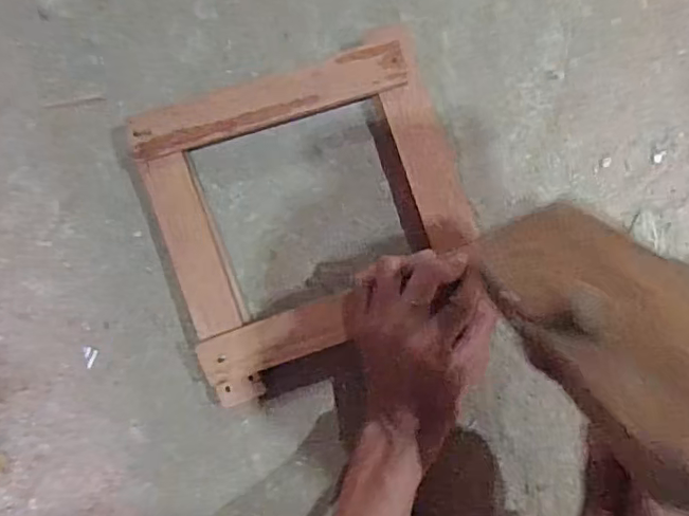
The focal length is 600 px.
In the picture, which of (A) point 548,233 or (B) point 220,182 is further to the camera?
(B) point 220,182

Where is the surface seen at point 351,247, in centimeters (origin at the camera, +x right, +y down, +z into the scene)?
(0.6, -0.8, 46.4)

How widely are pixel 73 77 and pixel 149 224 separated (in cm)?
13.9

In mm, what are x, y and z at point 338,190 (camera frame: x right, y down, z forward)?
(-5, -53, 467)

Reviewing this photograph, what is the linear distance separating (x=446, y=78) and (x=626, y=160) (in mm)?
152

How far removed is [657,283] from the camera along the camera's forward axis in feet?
0.841

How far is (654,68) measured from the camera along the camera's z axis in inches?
18.39

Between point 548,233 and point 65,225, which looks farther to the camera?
point 65,225

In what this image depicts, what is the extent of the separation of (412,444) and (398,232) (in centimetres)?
15.5

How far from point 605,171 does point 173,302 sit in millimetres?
351

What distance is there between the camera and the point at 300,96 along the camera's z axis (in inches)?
17.20

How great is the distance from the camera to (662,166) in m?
0.467

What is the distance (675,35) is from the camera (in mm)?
470

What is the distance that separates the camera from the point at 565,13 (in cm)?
45.8

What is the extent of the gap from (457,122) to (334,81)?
0.323ft

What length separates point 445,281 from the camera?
15.50 inches

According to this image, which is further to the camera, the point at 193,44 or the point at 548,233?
the point at 193,44

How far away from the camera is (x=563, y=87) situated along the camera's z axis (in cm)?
45.7

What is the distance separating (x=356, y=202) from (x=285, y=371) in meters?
0.140

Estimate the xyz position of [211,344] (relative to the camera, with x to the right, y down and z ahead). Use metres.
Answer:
(-0.099, 0.064, 0.446)

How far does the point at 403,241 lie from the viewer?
1.509ft
